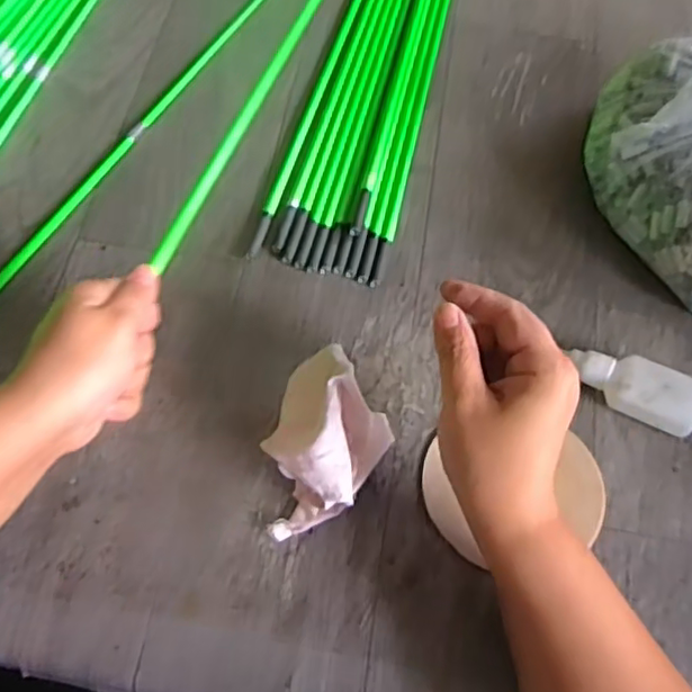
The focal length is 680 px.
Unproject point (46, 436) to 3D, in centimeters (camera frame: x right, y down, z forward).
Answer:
(-14.7, 4.4, 32.4)

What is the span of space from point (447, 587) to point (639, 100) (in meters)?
0.361

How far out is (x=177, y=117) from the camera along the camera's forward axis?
54.7 cm

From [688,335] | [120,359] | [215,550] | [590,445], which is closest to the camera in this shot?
[120,359]

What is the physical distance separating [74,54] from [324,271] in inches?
11.84

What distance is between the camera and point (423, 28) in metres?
0.620

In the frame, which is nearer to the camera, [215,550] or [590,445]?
[215,550]

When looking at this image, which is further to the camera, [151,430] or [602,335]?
[602,335]

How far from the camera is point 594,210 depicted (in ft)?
1.735

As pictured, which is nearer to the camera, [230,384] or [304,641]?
[304,641]

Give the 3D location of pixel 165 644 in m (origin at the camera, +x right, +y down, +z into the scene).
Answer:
(-0.099, 0.164, 0.356)

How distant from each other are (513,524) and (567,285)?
0.763 ft

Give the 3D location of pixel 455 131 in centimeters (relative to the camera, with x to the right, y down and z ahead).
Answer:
(8.5, -16.8, 56.8)

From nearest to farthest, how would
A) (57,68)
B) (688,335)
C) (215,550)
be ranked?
(215,550) → (688,335) → (57,68)

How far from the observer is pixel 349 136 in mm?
549

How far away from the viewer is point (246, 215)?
508 millimetres

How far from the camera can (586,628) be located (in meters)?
0.304

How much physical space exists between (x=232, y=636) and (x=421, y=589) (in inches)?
4.31

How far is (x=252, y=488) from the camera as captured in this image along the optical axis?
40.1 centimetres

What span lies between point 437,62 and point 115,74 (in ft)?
0.875

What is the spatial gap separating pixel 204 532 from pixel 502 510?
0.572 feet

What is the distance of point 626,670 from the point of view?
29.8 cm

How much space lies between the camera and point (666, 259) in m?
0.473
